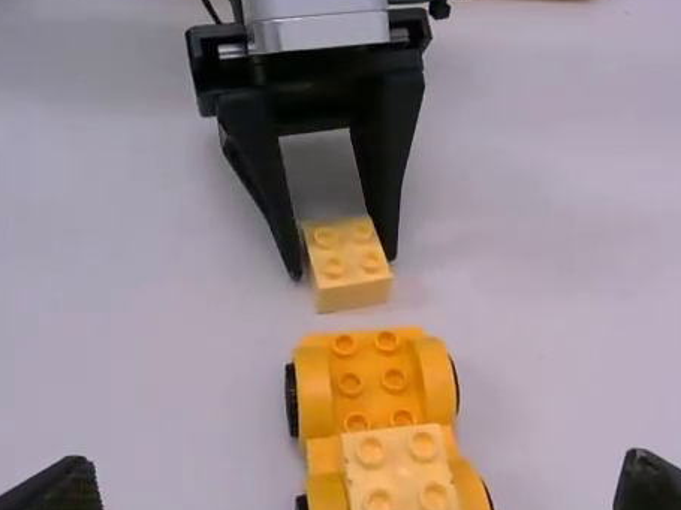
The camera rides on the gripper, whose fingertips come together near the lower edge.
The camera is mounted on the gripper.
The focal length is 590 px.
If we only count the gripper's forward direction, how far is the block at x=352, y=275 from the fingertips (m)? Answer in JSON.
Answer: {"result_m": 0.150}
